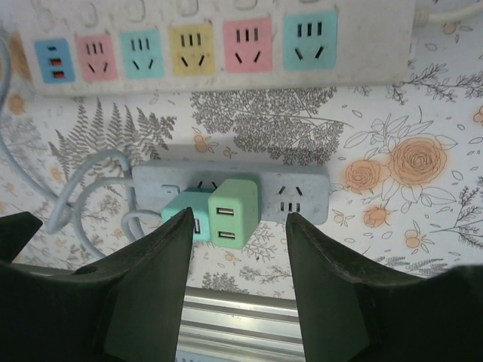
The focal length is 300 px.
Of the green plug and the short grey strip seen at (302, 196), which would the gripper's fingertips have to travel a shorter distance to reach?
the green plug
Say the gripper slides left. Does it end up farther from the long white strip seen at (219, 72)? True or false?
false
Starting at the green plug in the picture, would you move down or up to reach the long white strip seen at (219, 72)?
up
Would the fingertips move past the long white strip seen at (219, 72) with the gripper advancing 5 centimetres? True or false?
false
